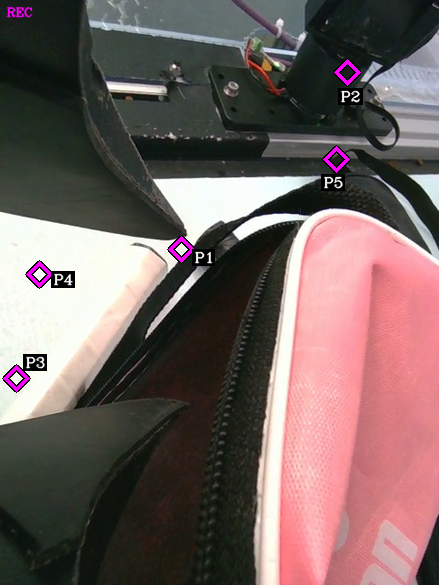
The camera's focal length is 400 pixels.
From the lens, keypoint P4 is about 0.252 meters away.
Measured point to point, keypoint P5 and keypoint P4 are 0.276 meters apart.
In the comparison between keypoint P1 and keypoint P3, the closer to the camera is keypoint P3.
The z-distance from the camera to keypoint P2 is 0.353 meters.
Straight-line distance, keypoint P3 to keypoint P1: 0.140 meters.
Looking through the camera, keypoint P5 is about 0.372 meters away.
